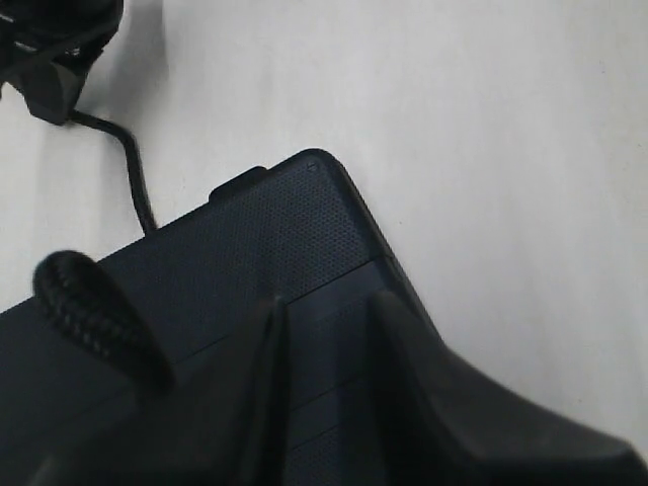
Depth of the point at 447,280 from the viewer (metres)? 0.256 metres
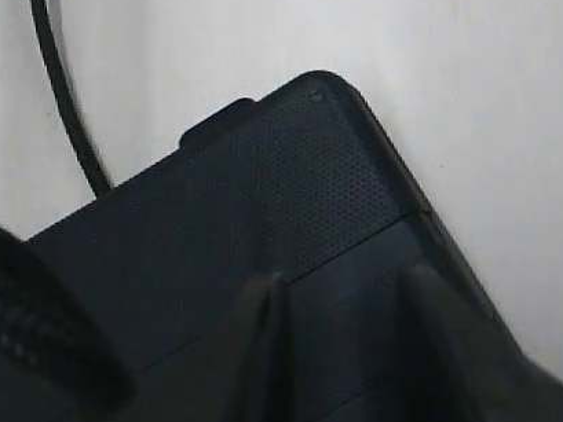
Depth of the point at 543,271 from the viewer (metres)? 0.245 metres
